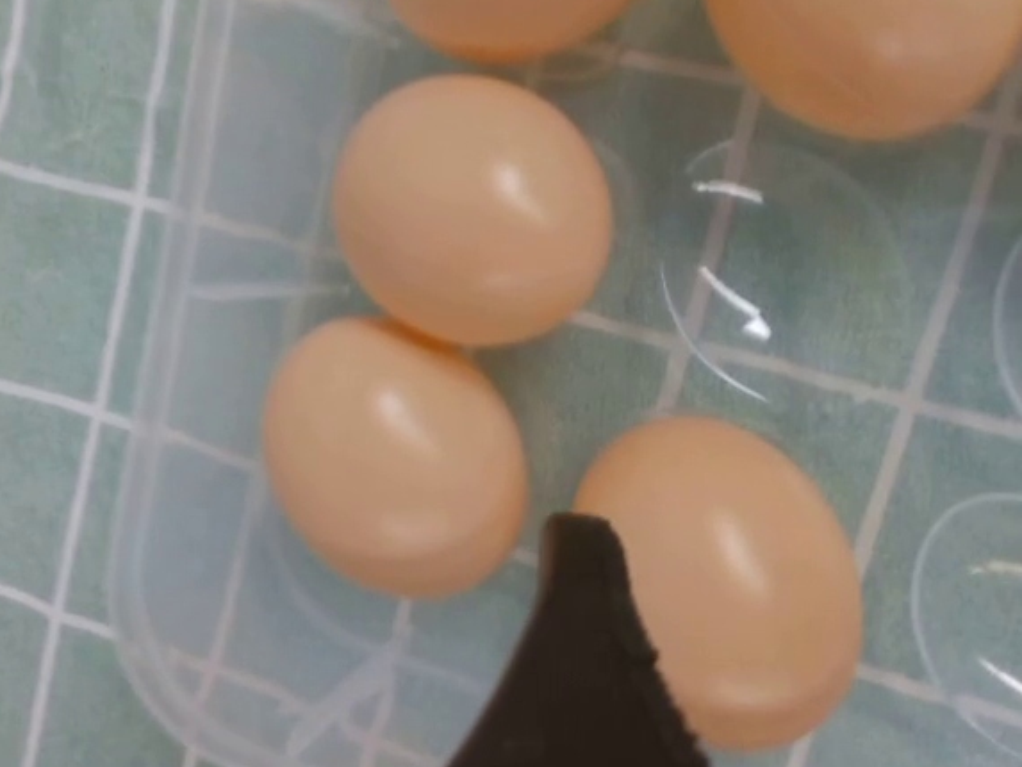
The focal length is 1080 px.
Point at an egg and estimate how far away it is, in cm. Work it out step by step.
Location: (739, 553)
Opposite edges: (660, 421), (814, 727)
Span in the image = √((814 − 660)² + (727 − 421)²) = 343 px
Physical span ≈ 5.3 cm
Depth = focal length × physical span / span in the image = 1080 × 5.3 / 343 = 16.7 cm
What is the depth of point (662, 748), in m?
0.068
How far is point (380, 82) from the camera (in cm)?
21.1
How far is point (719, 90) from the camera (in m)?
0.187
